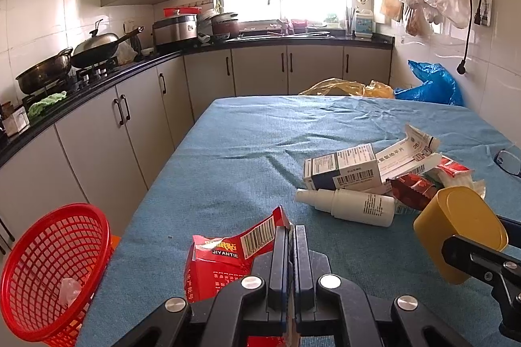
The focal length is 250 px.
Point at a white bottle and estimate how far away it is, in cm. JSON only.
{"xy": [352, 207], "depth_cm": 22.5}
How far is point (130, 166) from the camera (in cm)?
100.6
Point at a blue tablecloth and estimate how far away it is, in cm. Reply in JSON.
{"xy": [252, 151], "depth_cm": 35.4}
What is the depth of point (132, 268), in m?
0.178
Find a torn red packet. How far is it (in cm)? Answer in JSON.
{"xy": [220, 263], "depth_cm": 11.8}
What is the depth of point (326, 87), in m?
1.041
